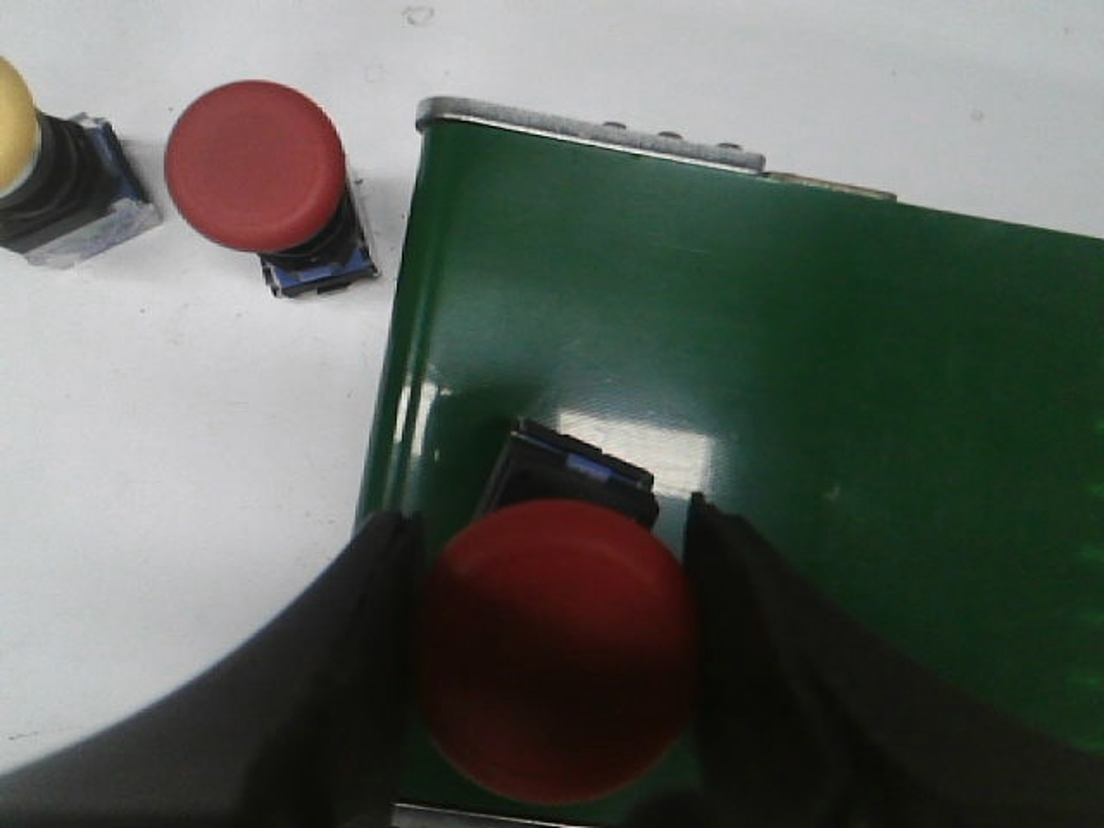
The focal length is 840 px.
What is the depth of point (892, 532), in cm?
19.6
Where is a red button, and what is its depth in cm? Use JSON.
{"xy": [254, 159], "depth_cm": 18.7}
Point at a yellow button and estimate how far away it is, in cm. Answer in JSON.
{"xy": [18, 107], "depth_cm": 18.5}
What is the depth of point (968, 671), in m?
0.20
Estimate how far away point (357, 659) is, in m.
0.09
